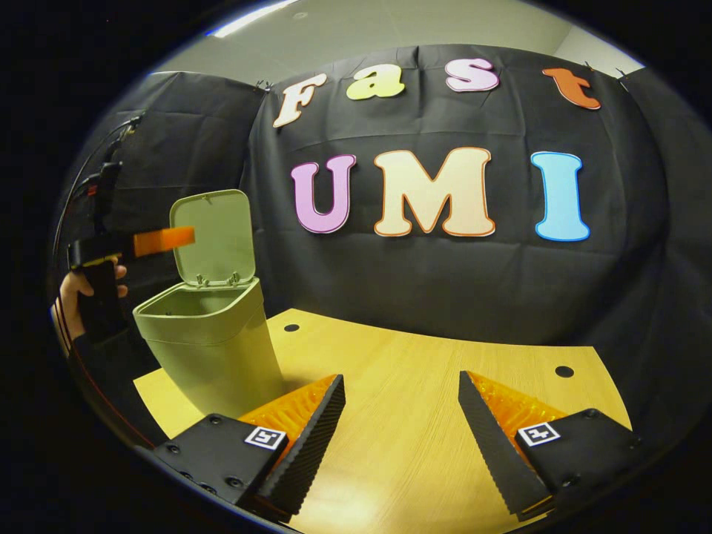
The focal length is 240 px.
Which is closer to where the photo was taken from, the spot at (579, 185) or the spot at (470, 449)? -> spot at (470, 449)
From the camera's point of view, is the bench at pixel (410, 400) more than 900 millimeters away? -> No
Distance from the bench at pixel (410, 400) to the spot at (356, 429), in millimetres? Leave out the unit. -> 139
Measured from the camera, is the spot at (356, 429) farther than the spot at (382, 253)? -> No
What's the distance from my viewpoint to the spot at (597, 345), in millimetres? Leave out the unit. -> 446
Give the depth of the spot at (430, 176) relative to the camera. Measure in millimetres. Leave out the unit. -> 639
